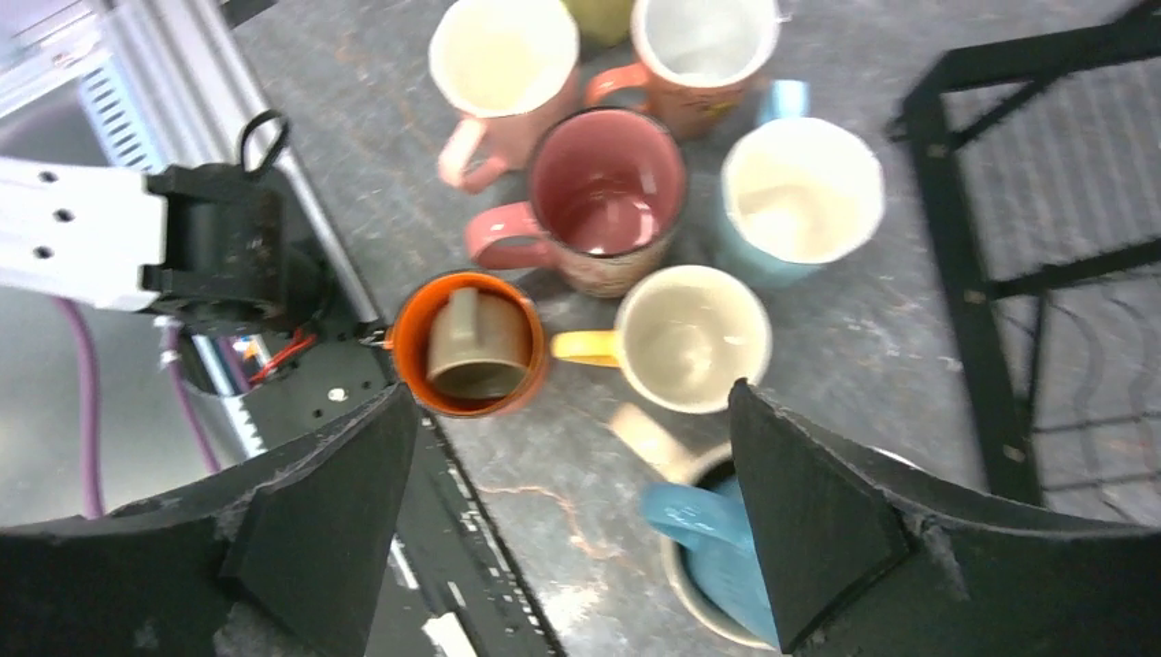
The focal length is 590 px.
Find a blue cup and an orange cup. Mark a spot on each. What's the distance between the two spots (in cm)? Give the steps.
Blue cup: pixel (800, 208), depth ≈ 35.9 cm
Orange cup: pixel (408, 338), depth ≈ 35.7 cm
Offset in the image plane ≈ 25.0 cm
Depth offset = 35.9 - 35.7 = 0.2 cm
Straight-line distance = √(offset in the image plane² + depth offset²) = √(25.0² + 0.2²) = 25.0 cm
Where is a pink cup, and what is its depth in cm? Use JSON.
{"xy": [598, 212], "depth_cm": 42.8}
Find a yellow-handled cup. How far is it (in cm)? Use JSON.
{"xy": [687, 341], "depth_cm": 41.1}
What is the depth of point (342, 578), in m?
0.104
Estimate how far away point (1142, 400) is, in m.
0.380
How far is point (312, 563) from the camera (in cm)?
9.2
